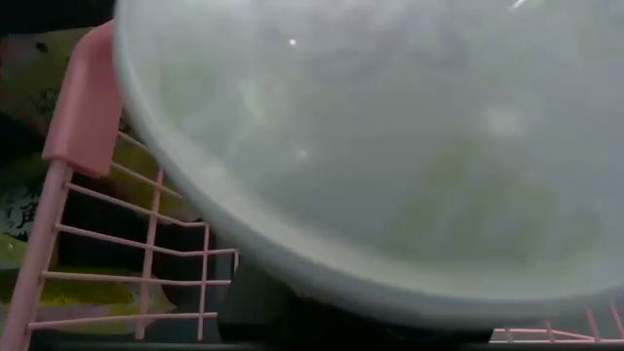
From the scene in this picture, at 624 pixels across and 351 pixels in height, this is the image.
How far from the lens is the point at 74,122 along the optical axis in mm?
156

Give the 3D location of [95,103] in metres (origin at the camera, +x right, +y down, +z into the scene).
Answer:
(-0.112, -0.038, 0.167)

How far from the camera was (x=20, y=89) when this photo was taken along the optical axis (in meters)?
0.25

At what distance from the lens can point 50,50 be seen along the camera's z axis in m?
0.23

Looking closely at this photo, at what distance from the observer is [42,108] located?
0.26 meters

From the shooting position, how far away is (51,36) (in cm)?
23.5

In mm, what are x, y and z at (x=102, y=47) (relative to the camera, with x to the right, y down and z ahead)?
(-111, -69, 173)

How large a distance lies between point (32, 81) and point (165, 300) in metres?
0.22

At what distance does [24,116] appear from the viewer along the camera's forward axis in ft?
0.91

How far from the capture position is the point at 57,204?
0.14m

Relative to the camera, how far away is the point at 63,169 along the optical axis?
0.15 meters

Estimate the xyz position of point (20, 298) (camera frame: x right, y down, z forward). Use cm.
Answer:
(-11.3, 4.8, 12.7)

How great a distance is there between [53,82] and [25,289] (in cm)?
18.0

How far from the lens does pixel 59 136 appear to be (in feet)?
0.49
